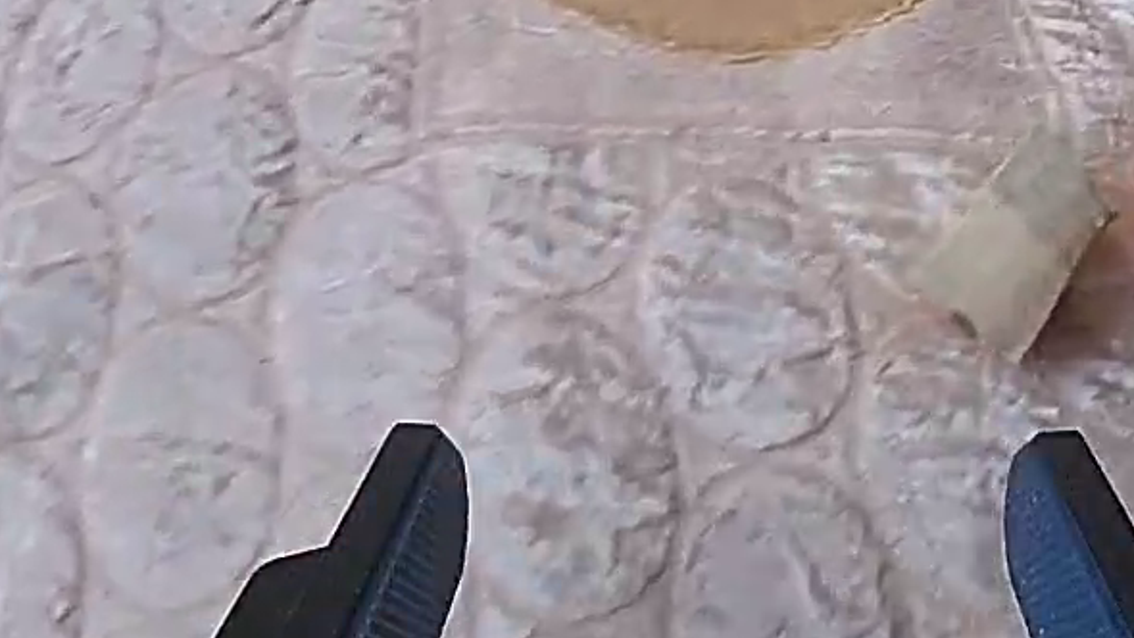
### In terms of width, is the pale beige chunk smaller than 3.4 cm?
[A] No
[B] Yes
[B]

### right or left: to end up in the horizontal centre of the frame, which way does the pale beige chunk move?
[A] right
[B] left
[B]

